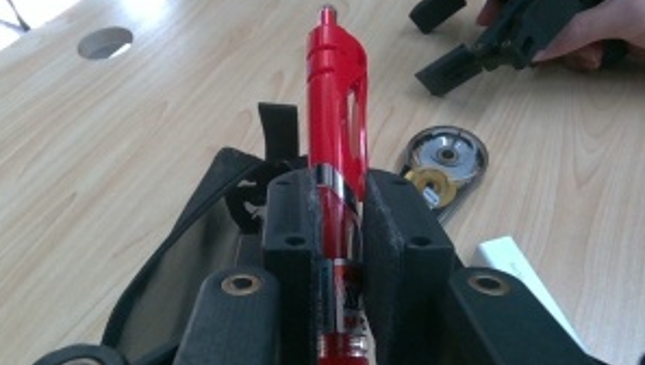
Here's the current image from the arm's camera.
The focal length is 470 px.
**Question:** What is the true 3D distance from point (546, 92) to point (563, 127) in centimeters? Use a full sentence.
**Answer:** The vector from point (546, 92) to point (563, 127) has a length of 3.6 centimeters.

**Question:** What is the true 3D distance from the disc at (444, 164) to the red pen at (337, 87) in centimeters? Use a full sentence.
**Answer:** The vector from the disc at (444, 164) to the red pen at (337, 87) has a length of 18.6 centimeters.

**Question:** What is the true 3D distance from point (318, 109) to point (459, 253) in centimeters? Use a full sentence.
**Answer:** The vector from point (318, 109) to point (459, 253) has a length of 17.8 centimeters.

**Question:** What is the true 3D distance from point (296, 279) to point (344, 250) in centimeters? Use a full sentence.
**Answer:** The vector from point (296, 279) to point (344, 250) has a length of 2.2 centimeters.

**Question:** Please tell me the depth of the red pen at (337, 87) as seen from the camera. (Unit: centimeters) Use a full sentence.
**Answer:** Relative to the camera, the red pen at (337, 87) sits at a depth of 11.7 centimeters.

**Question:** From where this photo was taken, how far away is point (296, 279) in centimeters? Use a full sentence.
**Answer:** The depth of point (296, 279) is 7.8 centimeters.

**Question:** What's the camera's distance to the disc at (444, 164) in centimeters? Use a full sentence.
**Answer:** From where the picture was taken, the disc at (444, 164) is about 28.9 centimeters away.

